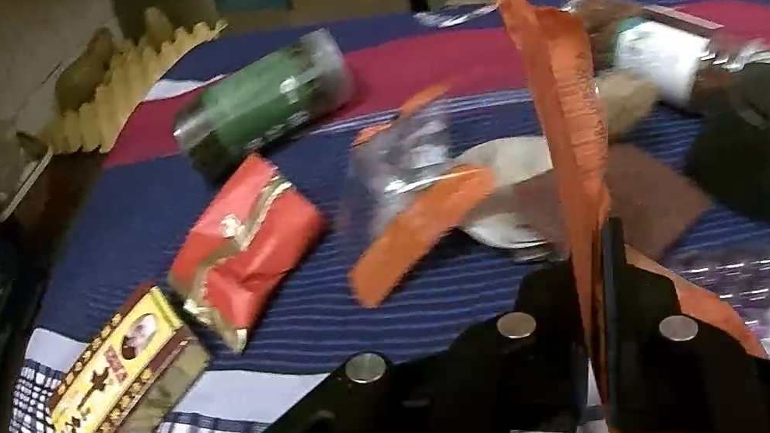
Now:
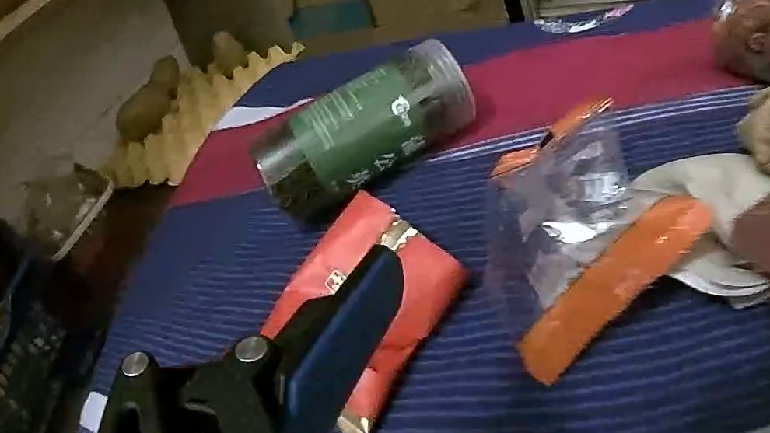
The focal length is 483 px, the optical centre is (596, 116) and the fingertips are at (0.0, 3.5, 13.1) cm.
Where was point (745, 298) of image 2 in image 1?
[524, 252]
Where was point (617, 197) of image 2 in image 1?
[436, 165]
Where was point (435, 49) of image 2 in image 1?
[322, 38]
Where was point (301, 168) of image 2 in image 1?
[210, 135]
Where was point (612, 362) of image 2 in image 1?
[421, 295]
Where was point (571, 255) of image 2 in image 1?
[392, 208]
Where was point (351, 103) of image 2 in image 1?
[252, 81]
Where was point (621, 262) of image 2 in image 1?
[423, 214]
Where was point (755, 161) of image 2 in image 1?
[551, 143]
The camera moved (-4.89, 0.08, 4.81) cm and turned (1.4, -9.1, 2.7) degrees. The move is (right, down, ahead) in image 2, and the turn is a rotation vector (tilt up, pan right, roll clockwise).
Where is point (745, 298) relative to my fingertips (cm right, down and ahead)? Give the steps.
Match in image 1: (524, 252)
Lens distortion: too large to triangulate
Depth by eye ≈ 16.3 cm
Right of the camera ≈ 5.5 cm
Down from the camera ≈ 6.7 cm
Offset = (right, down, depth) - fingertips = (5.5, 6.7, 16.3) - (0.0, 3.5, 13.1) = (5.5, 3.2, 3.2) cm
Between the fingers? no
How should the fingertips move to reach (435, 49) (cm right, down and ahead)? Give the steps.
Match in image 1: (322, 38)
Lens distortion: too large to triangulate
Depth by eye ≈ 26.7 cm
Right of the camera ≈ -9.3 cm
Down from the camera ≈ -3.9 cm
Offset = (right, down, depth) - fingertips = (-9.3, -3.9, 26.7) - (0.0, 3.5, 13.1) = (-9.3, -7.4, 13.6) cm
Between the fingers? no
